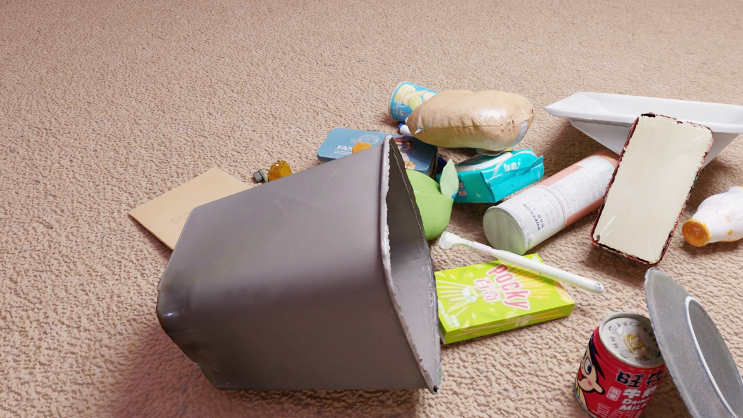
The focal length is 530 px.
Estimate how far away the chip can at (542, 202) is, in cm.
70.6
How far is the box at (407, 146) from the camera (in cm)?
79.7
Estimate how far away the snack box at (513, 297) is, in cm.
60.7
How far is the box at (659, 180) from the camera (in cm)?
63.0
